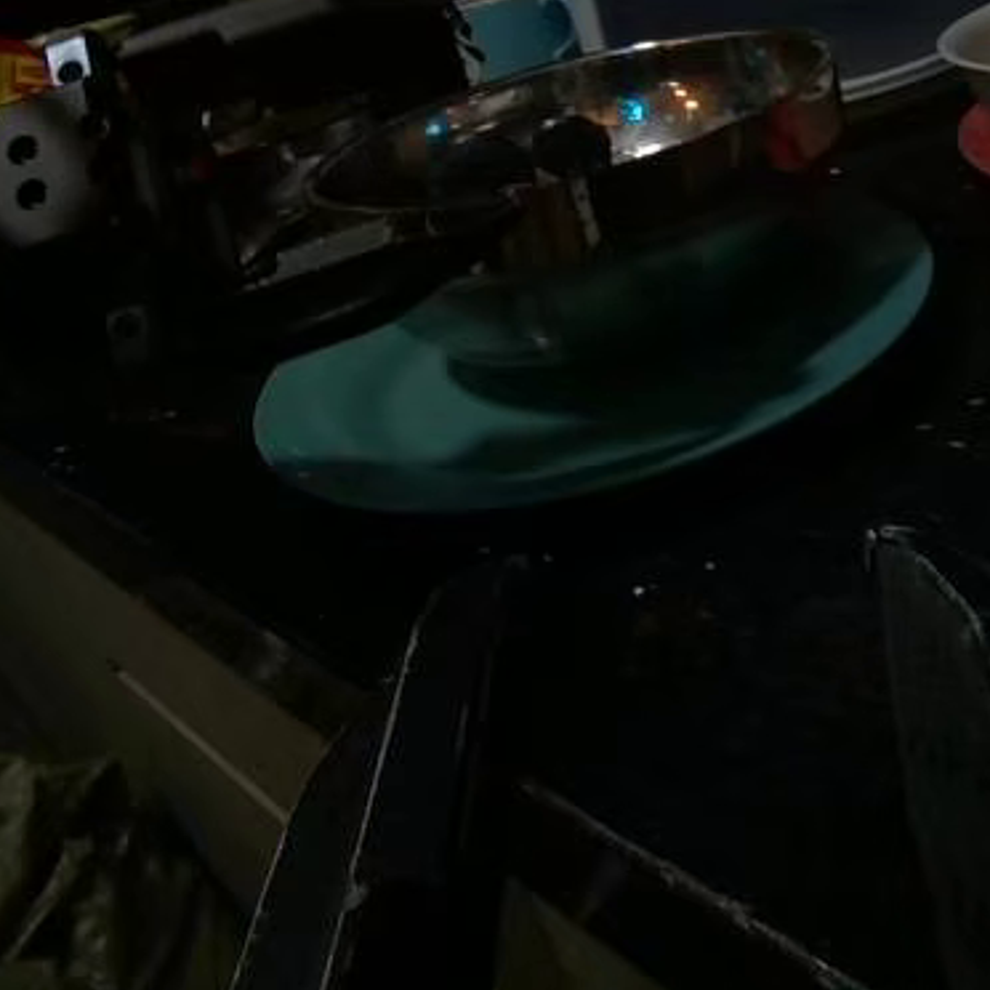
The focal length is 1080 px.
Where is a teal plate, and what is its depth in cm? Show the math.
Location: (371, 421)
Endpoints: (280, 475), (929, 277)
Apparent span = √((929 − 280)² + (475 − 277)²) = 679 px
Physical span ≈ 18.5 cm
Depth = focal length × physical span ÷ apparent span = 1080 × 18.5 ÷ 679 = 29.4 cm
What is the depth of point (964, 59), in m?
0.368
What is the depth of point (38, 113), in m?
0.220
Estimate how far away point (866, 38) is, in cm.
50.4
